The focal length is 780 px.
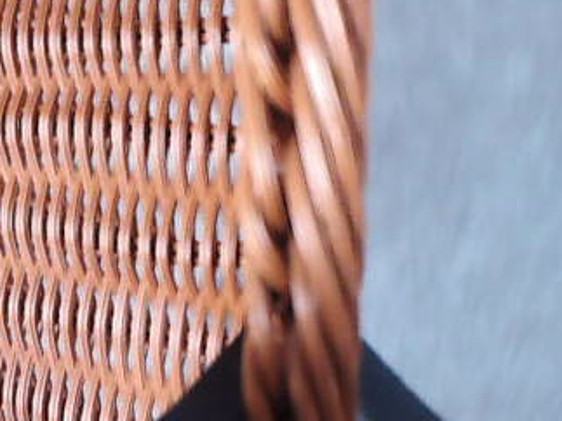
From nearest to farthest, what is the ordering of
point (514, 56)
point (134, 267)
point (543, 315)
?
1. point (134, 267)
2. point (543, 315)
3. point (514, 56)

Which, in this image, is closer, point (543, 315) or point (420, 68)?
point (543, 315)

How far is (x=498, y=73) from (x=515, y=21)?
2.5 cm

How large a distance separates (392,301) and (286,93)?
257 millimetres

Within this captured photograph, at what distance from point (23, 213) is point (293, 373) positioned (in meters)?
0.13

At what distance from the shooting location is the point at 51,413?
198mm

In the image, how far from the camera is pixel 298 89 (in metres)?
0.09

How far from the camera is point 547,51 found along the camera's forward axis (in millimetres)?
337

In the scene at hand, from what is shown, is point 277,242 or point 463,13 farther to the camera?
point 463,13

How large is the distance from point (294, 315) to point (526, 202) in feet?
0.84

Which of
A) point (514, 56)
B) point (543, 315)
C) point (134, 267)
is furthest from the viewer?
point (514, 56)

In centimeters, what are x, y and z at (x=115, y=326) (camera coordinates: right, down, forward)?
(-3.9, 2.7, 18.7)

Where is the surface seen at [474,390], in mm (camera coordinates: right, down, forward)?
(80, 74, 324)

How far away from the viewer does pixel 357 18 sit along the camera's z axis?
0.09 metres

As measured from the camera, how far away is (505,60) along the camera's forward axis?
34.2 cm

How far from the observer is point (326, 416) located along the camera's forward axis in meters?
0.09

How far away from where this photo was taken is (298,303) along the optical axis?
93 mm

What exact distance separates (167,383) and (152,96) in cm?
6.5

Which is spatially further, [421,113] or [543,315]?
[421,113]

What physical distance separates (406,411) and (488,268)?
0.799 ft

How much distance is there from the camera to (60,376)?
0.645ft

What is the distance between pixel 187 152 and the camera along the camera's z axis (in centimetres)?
17.5

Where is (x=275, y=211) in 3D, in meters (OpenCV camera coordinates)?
(-0.001, 0.000, 0.094)
